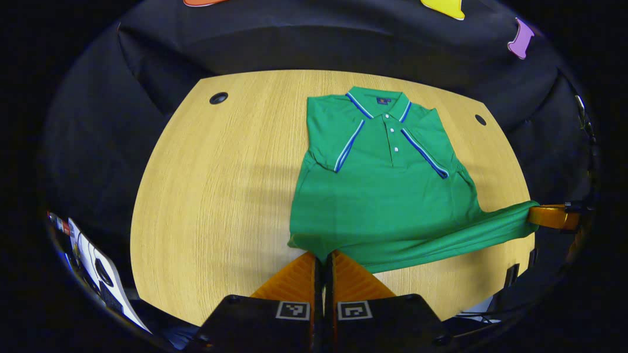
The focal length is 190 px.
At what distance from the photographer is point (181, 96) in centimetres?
51.3

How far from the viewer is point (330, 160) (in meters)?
0.33

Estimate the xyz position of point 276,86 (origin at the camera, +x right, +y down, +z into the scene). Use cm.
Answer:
(-11.1, -29.4, 47.7)

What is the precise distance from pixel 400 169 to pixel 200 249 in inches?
15.53

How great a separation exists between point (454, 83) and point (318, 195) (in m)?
0.62

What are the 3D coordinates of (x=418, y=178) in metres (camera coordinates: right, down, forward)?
(0.197, 0.005, 0.318)

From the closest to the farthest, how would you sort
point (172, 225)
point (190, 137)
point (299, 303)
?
point (299, 303)
point (172, 225)
point (190, 137)

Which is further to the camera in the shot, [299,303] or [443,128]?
[443,128]

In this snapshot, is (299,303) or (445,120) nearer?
(299,303)

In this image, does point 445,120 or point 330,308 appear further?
point 445,120

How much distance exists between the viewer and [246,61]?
0.43m

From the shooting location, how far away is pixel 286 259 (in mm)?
257

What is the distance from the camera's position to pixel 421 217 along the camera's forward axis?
0.28 m

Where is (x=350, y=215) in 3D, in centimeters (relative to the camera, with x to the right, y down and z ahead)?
(5.8, 7.0, 28.9)

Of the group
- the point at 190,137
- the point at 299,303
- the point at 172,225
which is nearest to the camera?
the point at 299,303

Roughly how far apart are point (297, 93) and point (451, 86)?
0.52 meters

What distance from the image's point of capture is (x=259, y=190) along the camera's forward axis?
0.31 meters

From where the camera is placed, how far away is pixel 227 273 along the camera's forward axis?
9.38 inches

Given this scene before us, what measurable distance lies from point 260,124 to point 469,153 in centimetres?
52.8

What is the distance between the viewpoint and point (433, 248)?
0.21 meters

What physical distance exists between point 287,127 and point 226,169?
0.16m

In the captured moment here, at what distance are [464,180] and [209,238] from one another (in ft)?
1.67

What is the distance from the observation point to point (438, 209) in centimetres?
28.7
